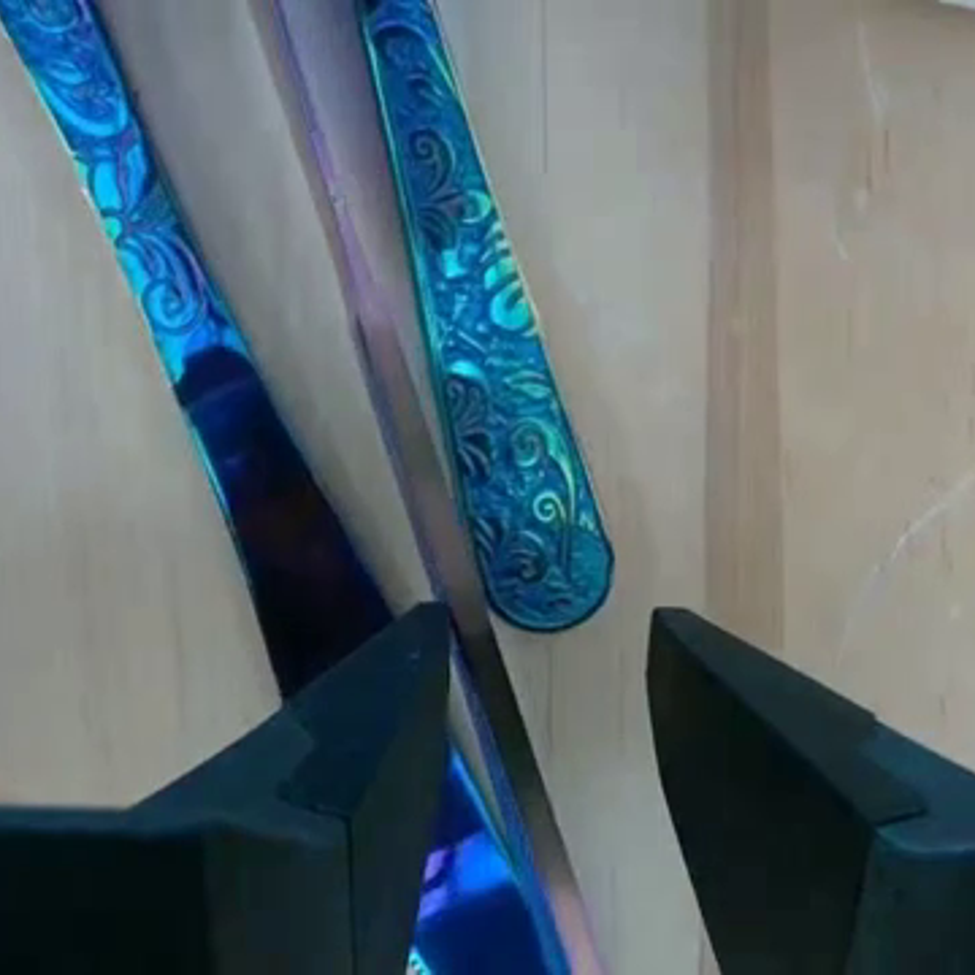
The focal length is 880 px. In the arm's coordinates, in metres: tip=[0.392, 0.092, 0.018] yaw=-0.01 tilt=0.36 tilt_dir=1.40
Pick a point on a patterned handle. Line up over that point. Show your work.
Patterned handle: at (526, 496)
Spot straight below the gripper: (543, 640)
Gap right in the image ~ -0.002 m
Gap up in the image ~ 0.019 m
Image right, in the arm's axes = (cos(yaw), sin(yaw)) = (cos(-0.01), sin(-0.01)) = (1.000, -0.010)
Image up, in the arm's axes = (-sin(yaw), cos(yaw)) = (0.010, 1.000)
Move = gap right * image right + gap up * image up = -0.002 * (1.000, -0.010) + 0.019 * (0.010, 1.000) = (-0.002, 0.019) m
Target = tip + move = (0.392, 0.092) + (-0.002, 0.019) = (0.390, 0.111) m
Length of the move = sqrt((-0.002)**2 + 0.019**2) = 0.019 m
Lined up before moving (within 0.02 m)? 0.019 < 0.02, so yes
